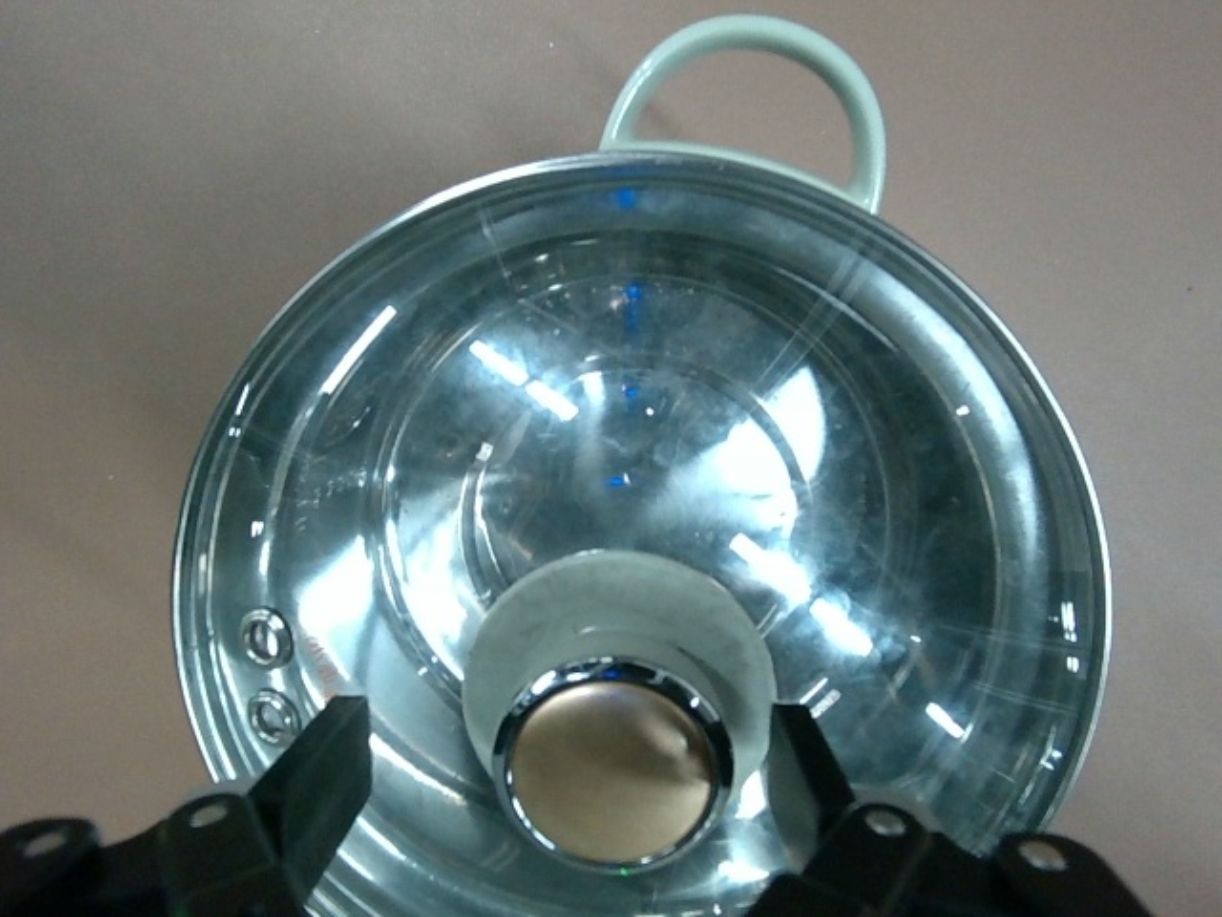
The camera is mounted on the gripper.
Set the gripper width for the copper-coloured knob at column 615, row 761: how wide is it?
Answer: Just about 4.0 centimetres.
Let me know the depth of the copper-coloured knob at column 615, row 761.
Answer: Estimated at 14.1 centimetres.
